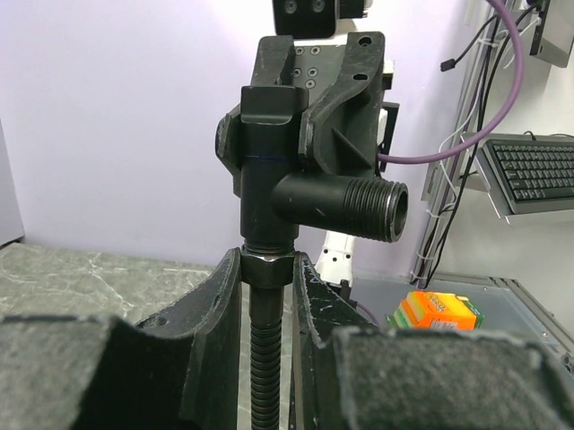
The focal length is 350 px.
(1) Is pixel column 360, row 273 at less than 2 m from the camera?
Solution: Yes
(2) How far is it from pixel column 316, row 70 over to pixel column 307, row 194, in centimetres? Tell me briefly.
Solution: Taking depth into account, pixel column 316, row 70 and pixel column 307, row 194 are 12.0 cm apart.
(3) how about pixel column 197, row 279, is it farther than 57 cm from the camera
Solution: Yes
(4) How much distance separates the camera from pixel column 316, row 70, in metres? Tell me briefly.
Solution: The z-distance from the camera to pixel column 316, row 70 is 0.207 m.
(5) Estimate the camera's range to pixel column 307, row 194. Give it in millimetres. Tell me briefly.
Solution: The range from the camera to pixel column 307, row 194 is 119 mm.
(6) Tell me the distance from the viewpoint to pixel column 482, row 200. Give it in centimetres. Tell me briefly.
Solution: From where the picture was taken, pixel column 482, row 200 is about 88.9 cm away.
